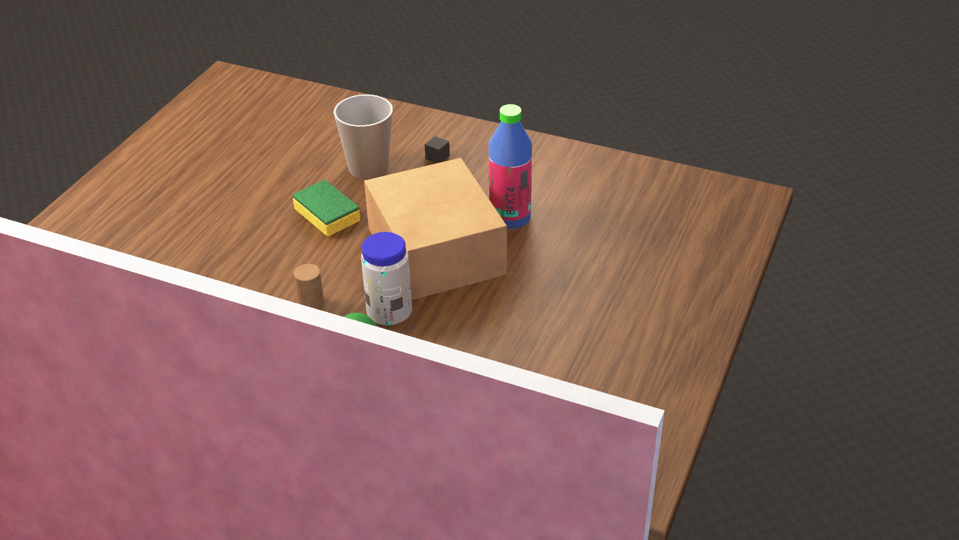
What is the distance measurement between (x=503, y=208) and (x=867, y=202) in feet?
5.01

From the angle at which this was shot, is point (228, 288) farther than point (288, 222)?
No

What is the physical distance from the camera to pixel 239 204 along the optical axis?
177.3 cm

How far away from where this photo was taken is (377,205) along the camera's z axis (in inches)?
63.76

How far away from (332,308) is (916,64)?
243.3cm

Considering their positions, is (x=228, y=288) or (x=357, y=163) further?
(x=357, y=163)

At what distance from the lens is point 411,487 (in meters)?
1.14

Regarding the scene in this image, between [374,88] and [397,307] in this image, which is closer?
[397,307]

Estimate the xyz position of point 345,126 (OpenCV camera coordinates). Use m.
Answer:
(-0.202, -0.216, 1.749)

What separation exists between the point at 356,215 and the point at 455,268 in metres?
0.21

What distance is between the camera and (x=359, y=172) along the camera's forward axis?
181.0 cm

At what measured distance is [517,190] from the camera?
1.67 metres

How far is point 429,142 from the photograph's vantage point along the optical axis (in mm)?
1843

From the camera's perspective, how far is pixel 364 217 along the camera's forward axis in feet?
5.72

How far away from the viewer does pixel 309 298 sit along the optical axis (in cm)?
156.7

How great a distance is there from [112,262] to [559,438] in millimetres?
463

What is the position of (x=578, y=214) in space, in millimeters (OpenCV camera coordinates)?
(148, -84, 1742)
